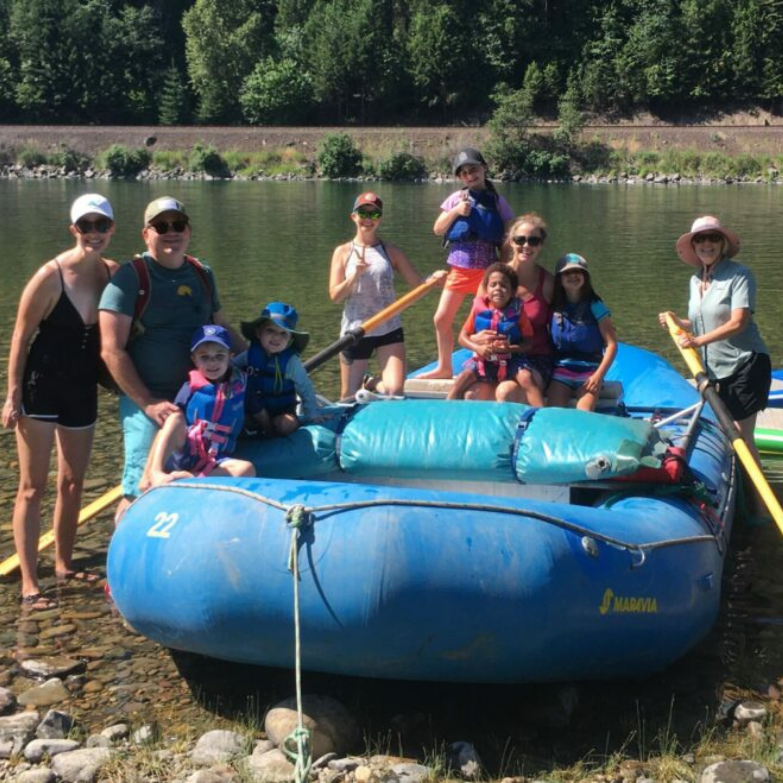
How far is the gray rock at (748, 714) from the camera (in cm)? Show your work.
Edge pixels: (732, 715), (767, 710)
Real size ~ 14.1 cm
Size in pixels = sqrt((767 - 732)**2 + (715 - 710)**2) = 35 px
Focal length ~ 1130 px
Depth = focal length * real size / size in pixels = 1130 * 14.1 / 35 = 455.2 cm
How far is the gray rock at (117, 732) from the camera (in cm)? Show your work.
Edge pixels: (101, 737), (129, 726)
Real size ~ 11.4 cm
Size in pixels = sqrt((129 - 101)**2 + (737 - 726)**2) = 30 px
Depth = focal length * real size / size in pixels = 1130 * 11.4 / 30 = 429.4 cm
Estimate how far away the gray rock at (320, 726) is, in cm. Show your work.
Edge pixels: (264, 727), (358, 728)
Real size ~ 36.1 cm
Size in pixels = sqrt((358 - 264)**2 + (728 - 727)**2) = 94 px
Depth = focal length * real size / size in pixels = 1130 * 36.1 / 94 = 434.0 cm
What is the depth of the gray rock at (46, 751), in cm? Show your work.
Edge pixels: (24, 760), (76, 741)
Real size ~ 20.8 cm
Size in pixels = sqrt((76 - 24)**2 + (760 - 741)**2) = 55 px
Depth = focal length * real size / size in pixels = 1130 * 20.8 / 55 = 427.3 cm
